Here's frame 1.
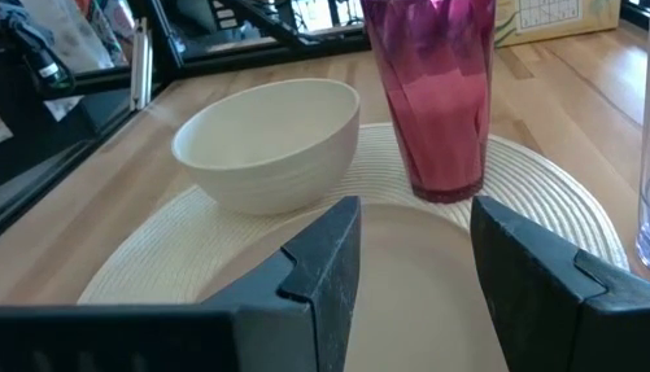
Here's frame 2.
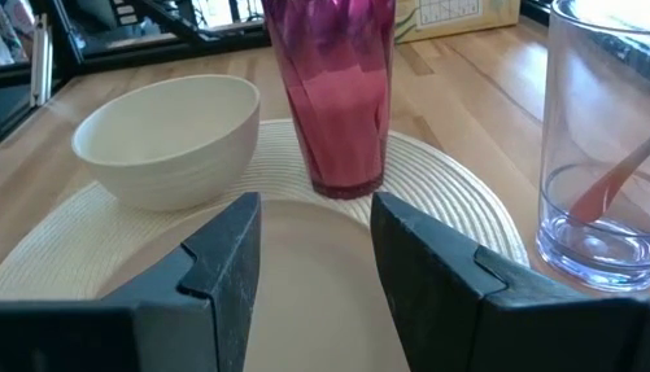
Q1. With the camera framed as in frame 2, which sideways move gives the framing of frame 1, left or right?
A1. left

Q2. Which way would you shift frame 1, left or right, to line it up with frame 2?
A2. left

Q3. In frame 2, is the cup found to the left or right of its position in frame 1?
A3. left

